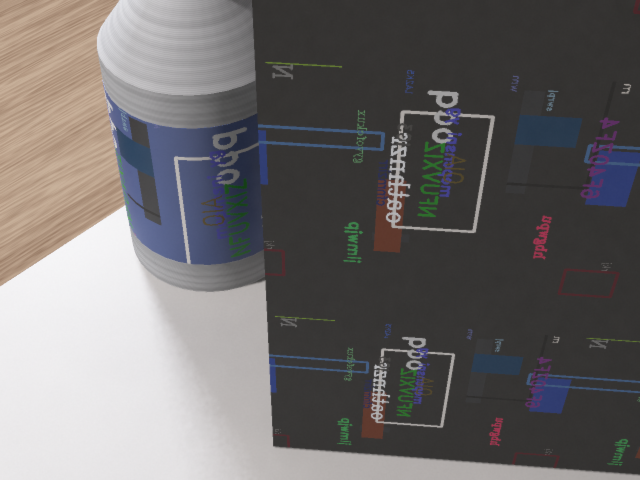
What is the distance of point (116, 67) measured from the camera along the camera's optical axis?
318 mm

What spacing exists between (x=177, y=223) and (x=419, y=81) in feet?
0.504

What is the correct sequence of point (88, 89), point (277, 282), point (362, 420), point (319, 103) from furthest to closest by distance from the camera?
1. point (88, 89)
2. point (362, 420)
3. point (277, 282)
4. point (319, 103)

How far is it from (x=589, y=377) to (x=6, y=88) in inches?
62.83

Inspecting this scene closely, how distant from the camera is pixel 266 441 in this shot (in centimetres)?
33.2

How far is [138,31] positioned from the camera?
31.2cm

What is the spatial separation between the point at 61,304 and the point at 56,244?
1136mm

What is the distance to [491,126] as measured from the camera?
0.745ft

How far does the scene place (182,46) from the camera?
12.16 inches

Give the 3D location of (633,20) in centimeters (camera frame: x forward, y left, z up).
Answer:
(20.5, -6.4, 4.5)

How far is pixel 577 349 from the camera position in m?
0.281

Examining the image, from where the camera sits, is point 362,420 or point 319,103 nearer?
point 319,103

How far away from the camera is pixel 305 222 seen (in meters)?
0.254

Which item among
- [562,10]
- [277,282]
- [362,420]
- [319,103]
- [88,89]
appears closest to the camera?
[562,10]

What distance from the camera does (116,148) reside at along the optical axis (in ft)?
1.152

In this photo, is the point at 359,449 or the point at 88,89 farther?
the point at 88,89

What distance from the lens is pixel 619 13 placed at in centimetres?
20.4

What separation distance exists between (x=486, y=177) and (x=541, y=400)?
0.091 meters

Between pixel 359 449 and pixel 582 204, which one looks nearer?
pixel 582 204

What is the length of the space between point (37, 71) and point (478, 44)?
65.36 inches

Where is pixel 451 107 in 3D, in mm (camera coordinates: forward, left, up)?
(224, -29, 30)

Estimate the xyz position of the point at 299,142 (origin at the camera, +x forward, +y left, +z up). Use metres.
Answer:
(0.235, 0.005, 0.023)

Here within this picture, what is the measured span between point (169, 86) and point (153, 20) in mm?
21
